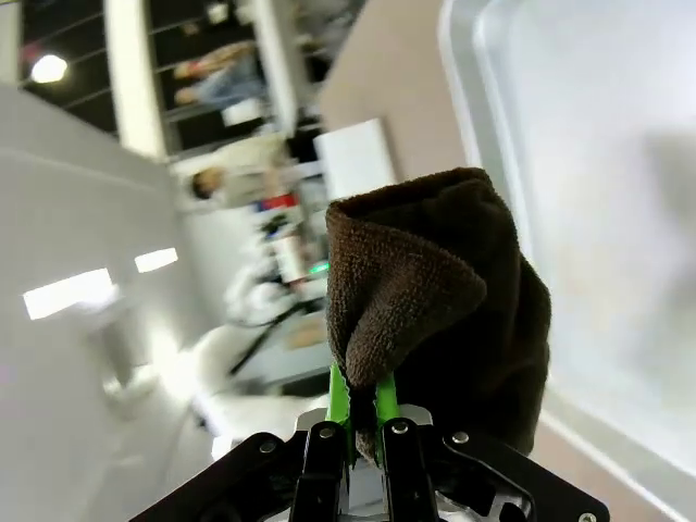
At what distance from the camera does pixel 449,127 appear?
Maybe 0.385 m.
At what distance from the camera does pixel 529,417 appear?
Maybe 0.138 m.
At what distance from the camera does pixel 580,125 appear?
Maybe 0.211 m.
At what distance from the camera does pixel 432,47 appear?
Maybe 0.360 m.
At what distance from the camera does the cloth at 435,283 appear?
Maybe 0.117 m.
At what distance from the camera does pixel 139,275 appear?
Maybe 3.750 m.
